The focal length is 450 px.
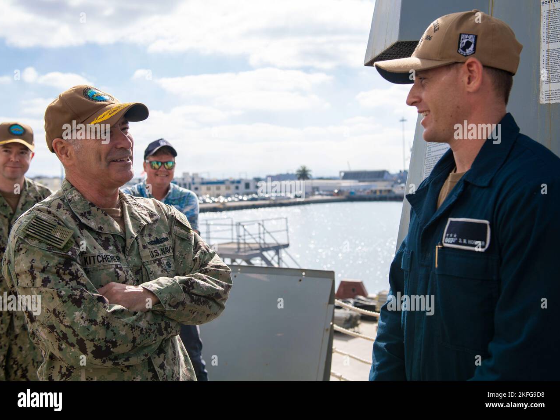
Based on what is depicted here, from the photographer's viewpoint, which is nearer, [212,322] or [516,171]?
[516,171]

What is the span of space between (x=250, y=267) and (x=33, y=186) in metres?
2.05

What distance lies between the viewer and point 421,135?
3.27m

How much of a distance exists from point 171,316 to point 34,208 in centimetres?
77

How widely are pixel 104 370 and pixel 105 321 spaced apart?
0.23 m

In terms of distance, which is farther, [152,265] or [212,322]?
[212,322]

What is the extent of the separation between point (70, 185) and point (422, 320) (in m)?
1.69

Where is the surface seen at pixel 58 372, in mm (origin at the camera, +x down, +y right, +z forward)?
(690, -941, 1903)

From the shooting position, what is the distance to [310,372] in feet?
12.9

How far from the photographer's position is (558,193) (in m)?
1.35

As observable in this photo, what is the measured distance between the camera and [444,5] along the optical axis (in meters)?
2.80

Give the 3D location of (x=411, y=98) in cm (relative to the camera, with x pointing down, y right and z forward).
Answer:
(-45, 53, 179)

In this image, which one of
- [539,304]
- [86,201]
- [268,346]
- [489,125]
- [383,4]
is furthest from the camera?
[268,346]

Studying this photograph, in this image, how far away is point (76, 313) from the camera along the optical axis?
5.99 feet

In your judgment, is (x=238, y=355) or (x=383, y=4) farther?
(x=238, y=355)

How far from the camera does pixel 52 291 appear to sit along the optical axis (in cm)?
182

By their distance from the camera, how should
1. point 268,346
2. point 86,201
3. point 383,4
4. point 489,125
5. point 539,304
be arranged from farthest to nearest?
point 268,346
point 383,4
point 86,201
point 489,125
point 539,304

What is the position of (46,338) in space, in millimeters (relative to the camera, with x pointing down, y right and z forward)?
(531, -960, 1843)

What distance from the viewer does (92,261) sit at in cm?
199

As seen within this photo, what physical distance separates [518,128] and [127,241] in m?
1.73

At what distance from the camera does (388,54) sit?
3164 mm

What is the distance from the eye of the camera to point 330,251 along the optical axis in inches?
2381

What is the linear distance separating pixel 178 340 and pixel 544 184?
183 centimetres
